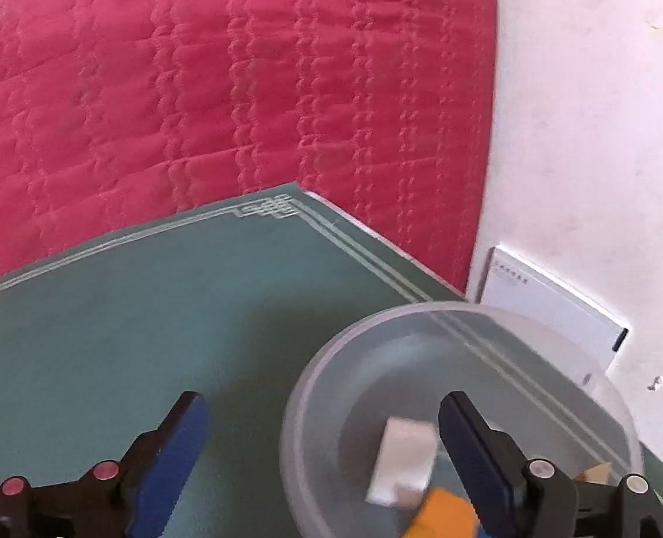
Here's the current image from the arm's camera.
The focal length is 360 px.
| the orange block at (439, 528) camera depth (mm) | 124 |
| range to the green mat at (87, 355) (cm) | 25.2 |
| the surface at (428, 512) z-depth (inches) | 5.2 |
